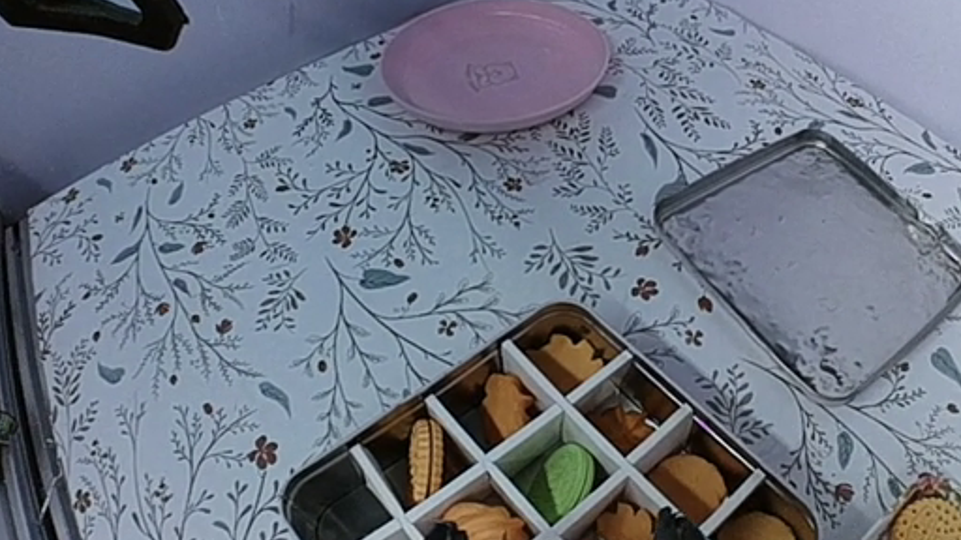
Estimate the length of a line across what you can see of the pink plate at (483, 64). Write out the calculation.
Real size: about 19.4 cm
Edge pixels: (381, 65), (605, 65)
Size in pixels = 605 - 381 = 224 px
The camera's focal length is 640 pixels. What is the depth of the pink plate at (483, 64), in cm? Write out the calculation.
Depth = focal length * real size / size in pixels = 640 * 19.4 / 224 = 55.4 cm
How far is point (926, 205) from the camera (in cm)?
44.4
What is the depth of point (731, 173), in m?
0.46
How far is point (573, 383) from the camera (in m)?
0.33
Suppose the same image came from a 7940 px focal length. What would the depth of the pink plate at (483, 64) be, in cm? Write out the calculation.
Depth = focal length * real size / size in pixels = 7940 * 19.4 / 224 = 687.7 cm
